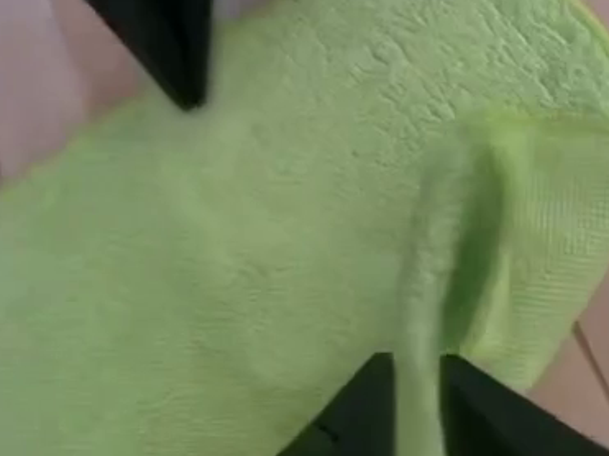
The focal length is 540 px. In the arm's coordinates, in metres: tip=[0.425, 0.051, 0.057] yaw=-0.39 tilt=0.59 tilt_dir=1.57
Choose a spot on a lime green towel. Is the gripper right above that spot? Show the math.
Lime green towel: at (123, 327)
Spot straight below the gripper: (461, 379)
Offset right in the picture ≈ -0.124 m
Offset up in the picture ≈ 0.017 m
Picture right, in the arm's axes = (cos(yaw), sin(yaw)) = (cos(-0.39), sin(-0.39)) = (0.925, -0.380)
Picture up, in the arm's axes = (-sin(yaw), cos(yaw)) = (0.380, 0.925)
Move = offset right × picture right + offset up × picture up = -0.124 × (0.925, -0.380) + 0.017 × (0.380, 0.925) = (-0.108, 0.063) m
Goal = tip + move = (0.425, 0.051) + (-0.108, 0.063) = (0.317, 0.114) m
Length of the move = √((-0.108)² + 0.063²) = 0.125 m
Lined up (within 0.02 m)? 0.125 ≥ 0.02, so no
